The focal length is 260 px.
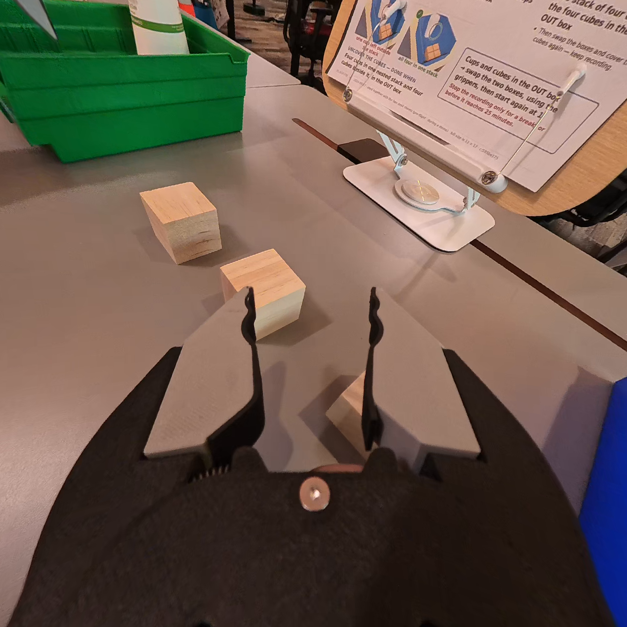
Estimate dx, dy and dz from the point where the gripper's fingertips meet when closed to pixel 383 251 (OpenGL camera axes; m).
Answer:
(0.091, 0.066, -0.187)

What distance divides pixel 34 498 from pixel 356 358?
23.1cm

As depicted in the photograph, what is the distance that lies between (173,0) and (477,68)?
42.7 cm

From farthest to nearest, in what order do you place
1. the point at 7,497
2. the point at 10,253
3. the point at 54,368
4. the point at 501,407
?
the point at 10,253
the point at 54,368
the point at 7,497
the point at 501,407

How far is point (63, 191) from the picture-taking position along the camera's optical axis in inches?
11.76

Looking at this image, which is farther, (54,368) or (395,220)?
(395,220)

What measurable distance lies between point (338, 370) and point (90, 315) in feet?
0.712

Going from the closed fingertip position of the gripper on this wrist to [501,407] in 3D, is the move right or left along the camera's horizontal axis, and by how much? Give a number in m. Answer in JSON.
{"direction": "right", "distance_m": 0.051}

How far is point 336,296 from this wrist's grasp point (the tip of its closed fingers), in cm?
13.3

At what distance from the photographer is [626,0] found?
19.2 centimetres

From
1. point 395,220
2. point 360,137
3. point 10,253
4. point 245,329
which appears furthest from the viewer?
point 360,137

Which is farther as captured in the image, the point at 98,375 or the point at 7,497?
the point at 98,375

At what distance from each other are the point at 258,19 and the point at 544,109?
20.257 ft

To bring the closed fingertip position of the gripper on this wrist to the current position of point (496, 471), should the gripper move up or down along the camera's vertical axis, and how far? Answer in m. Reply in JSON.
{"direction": "down", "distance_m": 0.049}

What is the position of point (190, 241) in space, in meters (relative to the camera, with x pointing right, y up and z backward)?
(-0.121, 0.071, -0.259)

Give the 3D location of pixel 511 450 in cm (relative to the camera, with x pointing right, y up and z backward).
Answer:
(4.6, -3.2, -6.1)

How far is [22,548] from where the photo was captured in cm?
14.1

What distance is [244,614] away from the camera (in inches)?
1.46

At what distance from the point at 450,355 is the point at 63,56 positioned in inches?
16.93

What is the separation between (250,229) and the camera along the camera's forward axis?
31.9cm

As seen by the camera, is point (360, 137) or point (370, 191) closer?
point (370, 191)

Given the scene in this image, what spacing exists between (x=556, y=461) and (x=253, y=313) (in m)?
0.281

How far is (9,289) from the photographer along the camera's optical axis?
22.3 centimetres

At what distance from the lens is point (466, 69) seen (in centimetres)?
25.5

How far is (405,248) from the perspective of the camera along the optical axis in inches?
13.86

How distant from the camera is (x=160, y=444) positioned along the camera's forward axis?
6.2cm

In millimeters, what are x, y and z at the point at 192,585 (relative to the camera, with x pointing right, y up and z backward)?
(-18, -41, -39)
